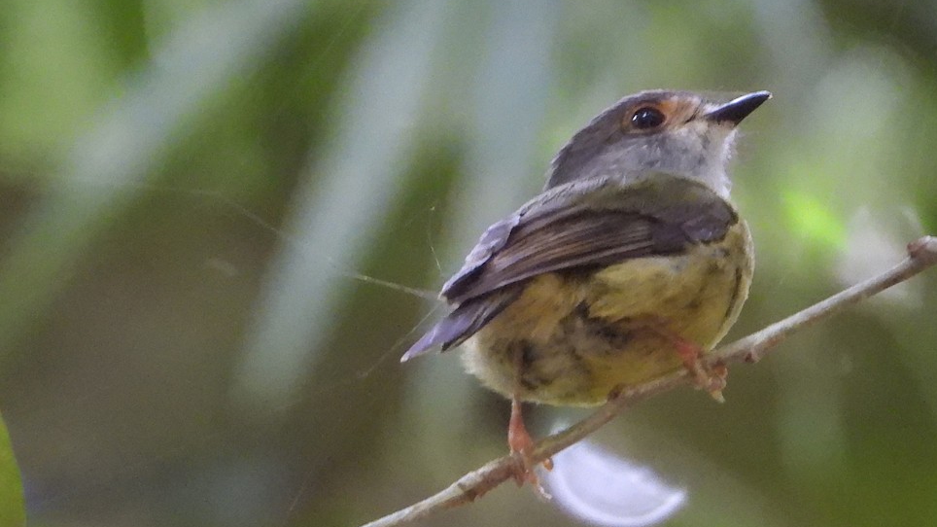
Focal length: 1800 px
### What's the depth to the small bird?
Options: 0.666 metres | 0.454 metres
0.454 metres

